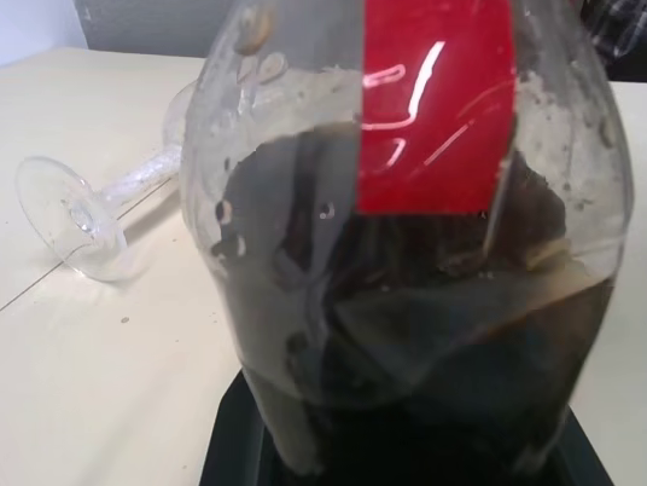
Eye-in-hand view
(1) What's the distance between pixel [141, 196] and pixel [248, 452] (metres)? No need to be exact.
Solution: 0.29 m.
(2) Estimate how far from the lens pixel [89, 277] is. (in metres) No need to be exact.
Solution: 0.27 m.
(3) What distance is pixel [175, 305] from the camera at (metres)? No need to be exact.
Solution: 0.25 m.
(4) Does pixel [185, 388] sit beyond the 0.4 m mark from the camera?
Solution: Nope.
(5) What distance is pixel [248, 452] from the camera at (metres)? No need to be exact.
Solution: 0.06 m.
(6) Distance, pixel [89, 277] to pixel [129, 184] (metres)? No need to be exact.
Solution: 0.08 m.
